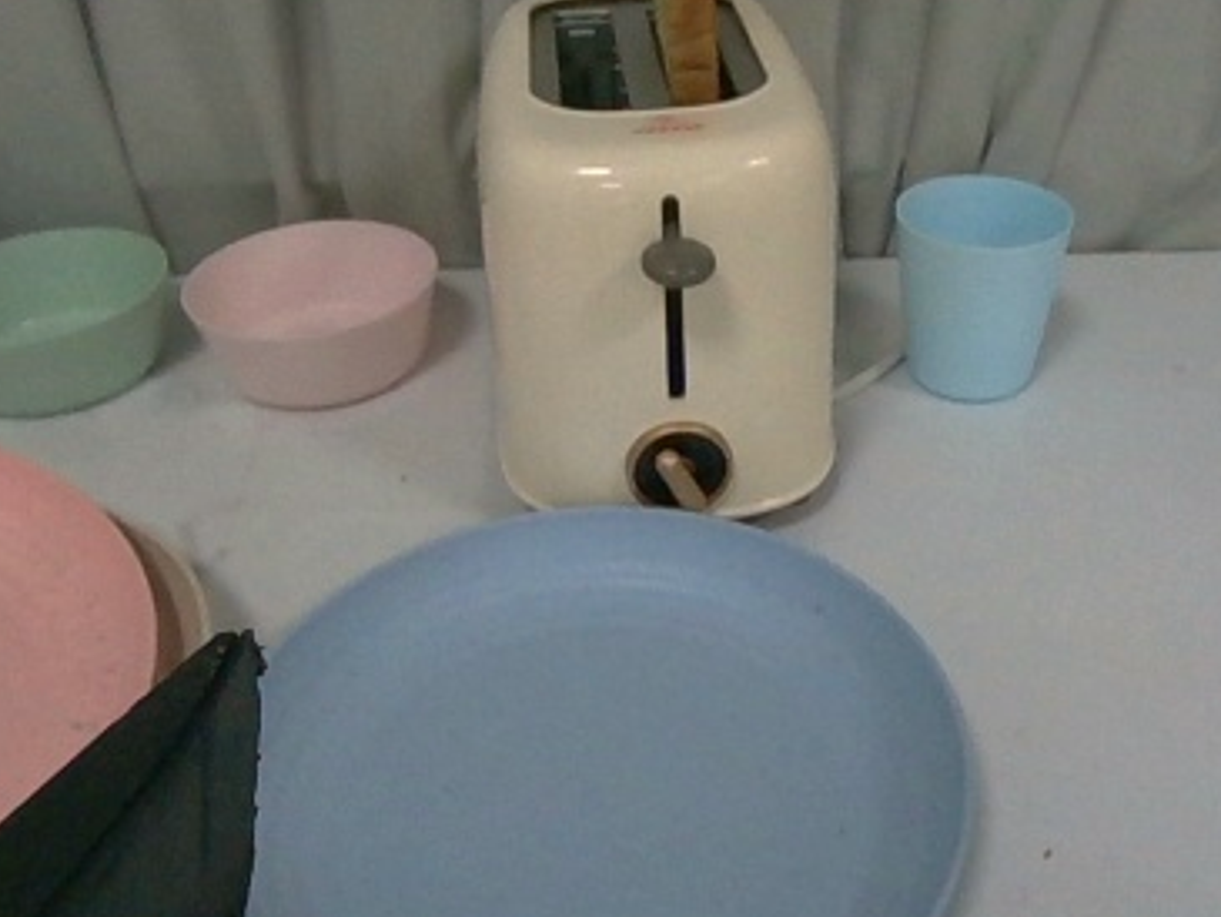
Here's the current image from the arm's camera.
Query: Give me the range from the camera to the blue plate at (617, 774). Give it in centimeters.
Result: 41.6 centimeters
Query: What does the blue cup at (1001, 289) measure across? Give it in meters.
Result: 0.066 meters
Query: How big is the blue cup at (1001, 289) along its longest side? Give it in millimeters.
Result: 107 millimeters
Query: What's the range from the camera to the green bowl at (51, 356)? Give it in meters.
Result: 0.591 meters
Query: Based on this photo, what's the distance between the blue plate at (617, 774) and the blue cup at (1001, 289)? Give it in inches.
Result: 10.7 inches
